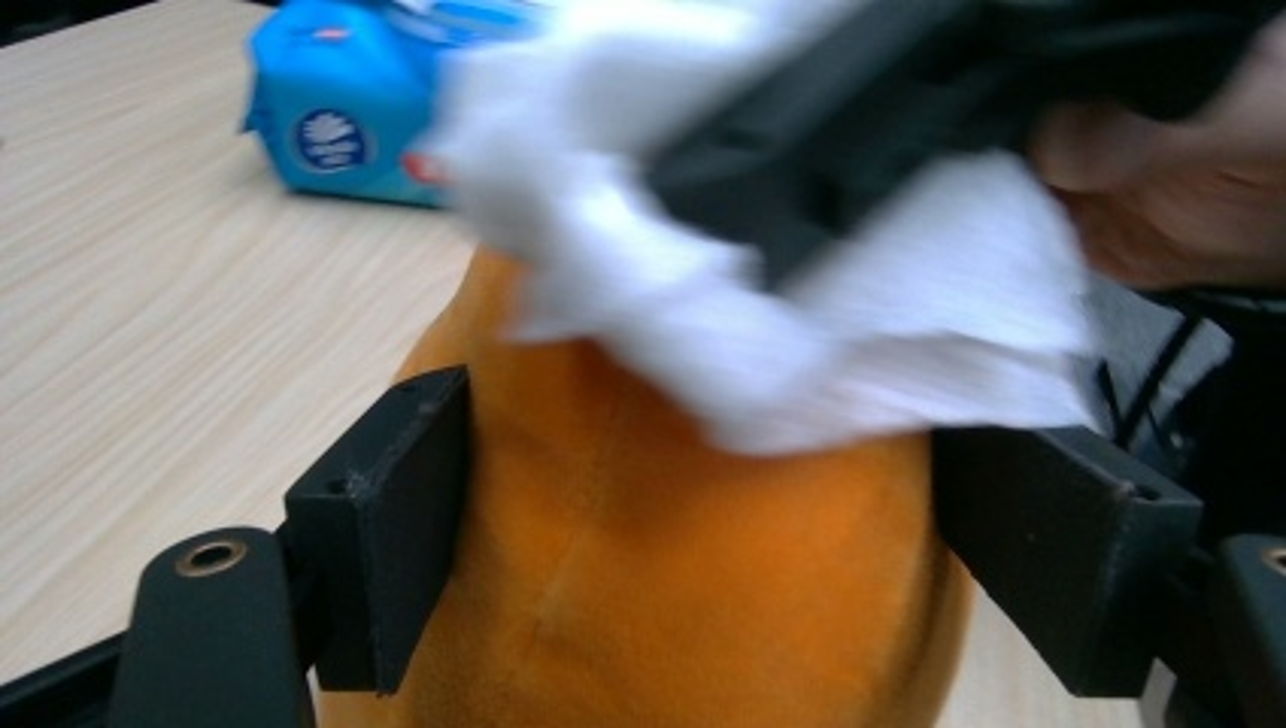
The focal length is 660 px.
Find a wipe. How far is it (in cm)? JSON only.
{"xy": [911, 332], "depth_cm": 7.5}
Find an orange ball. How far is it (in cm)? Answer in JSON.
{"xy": [668, 559], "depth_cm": 7.3}
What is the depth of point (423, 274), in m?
0.28
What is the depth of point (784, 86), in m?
0.06
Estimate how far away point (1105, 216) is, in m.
0.15
